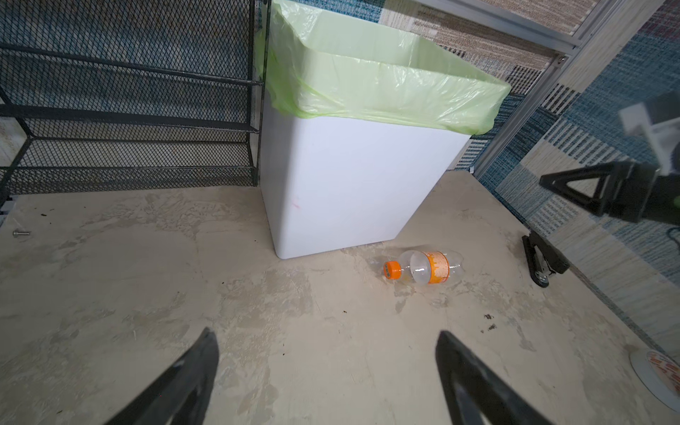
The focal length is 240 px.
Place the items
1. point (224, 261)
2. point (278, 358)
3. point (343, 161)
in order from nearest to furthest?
point (343, 161), point (278, 358), point (224, 261)

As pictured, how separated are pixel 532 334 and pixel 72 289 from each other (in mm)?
752

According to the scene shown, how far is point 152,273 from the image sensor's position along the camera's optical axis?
1.168 feet

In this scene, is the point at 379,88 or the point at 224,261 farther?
the point at 224,261

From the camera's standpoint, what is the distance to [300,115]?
23.9cm

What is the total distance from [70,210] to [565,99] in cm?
112.4

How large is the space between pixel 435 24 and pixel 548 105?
461mm

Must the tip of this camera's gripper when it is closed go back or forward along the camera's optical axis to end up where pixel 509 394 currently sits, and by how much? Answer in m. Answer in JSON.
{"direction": "back", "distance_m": 0.031}

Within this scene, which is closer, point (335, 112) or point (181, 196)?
point (335, 112)

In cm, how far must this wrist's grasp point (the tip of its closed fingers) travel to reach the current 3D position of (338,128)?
21.0

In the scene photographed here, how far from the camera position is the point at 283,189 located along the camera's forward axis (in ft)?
1.07

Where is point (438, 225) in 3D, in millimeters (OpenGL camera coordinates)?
(283, -46, -598)

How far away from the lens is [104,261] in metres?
0.35

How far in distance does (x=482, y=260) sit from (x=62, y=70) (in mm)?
823

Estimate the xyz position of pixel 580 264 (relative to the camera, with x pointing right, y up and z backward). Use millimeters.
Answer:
(680, -148, -635)

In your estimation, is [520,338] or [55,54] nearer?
[55,54]

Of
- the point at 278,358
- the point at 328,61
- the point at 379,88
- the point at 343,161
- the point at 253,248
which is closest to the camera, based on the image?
the point at 328,61

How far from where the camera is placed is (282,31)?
0.24 meters

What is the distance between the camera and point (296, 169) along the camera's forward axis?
28.5cm

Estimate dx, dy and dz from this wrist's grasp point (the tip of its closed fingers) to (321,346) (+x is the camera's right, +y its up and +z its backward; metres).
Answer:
(-0.007, -0.141, -0.251)

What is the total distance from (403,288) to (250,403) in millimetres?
295

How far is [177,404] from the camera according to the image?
0.07 meters

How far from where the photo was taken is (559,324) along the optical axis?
482 mm

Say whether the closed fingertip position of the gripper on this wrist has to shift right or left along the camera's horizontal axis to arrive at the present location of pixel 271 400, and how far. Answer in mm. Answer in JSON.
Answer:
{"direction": "left", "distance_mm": 67}

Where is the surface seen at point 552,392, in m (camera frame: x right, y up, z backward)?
(0.367, -0.283, -0.385)

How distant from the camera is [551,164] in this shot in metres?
0.67

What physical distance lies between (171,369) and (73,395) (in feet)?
1.06
